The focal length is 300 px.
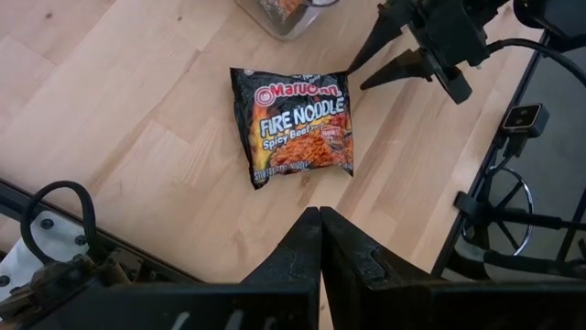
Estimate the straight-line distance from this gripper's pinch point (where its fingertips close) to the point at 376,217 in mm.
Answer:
309

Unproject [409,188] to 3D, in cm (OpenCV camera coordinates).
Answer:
(16.1, 2.9, 41.6)

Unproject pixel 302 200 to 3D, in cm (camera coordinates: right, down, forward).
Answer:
(0.9, 4.0, 36.2)

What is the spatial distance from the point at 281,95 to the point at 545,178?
6.127 ft

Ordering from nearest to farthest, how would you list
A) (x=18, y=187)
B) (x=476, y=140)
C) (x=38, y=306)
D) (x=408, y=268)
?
(x=408, y=268) → (x=38, y=306) → (x=18, y=187) → (x=476, y=140)

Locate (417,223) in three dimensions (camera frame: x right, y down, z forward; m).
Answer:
(0.173, 0.079, 0.421)

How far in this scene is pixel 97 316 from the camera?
0.04 metres

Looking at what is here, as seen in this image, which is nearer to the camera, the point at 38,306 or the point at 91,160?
the point at 38,306

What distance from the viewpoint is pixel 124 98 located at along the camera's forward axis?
11.74 inches

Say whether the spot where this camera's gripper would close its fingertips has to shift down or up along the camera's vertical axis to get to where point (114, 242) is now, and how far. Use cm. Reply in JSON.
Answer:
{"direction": "down", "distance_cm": 4.7}

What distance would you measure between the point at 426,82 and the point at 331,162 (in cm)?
20.5

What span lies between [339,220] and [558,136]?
83.15 inches

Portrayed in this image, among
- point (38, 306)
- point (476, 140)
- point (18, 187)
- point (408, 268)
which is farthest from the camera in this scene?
point (476, 140)

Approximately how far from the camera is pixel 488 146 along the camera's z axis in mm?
468

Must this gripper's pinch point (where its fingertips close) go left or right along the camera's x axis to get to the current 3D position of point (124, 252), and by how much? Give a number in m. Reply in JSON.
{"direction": "left", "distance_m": 0.155}

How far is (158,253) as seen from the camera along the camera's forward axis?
0.31 meters

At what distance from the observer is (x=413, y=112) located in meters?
0.42

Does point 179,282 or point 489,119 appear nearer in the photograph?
point 179,282

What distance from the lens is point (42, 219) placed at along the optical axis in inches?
10.15

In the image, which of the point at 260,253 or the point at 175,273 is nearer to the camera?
the point at 175,273

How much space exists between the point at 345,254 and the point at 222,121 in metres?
0.29

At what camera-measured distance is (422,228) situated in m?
0.42

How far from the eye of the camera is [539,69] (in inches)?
19.88

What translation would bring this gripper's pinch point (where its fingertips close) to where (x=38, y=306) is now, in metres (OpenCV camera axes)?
(-0.138, 0.050, 0.036)

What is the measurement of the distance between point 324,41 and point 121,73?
0.23 m

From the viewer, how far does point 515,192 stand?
147.9 centimetres

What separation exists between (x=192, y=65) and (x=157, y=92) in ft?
0.15
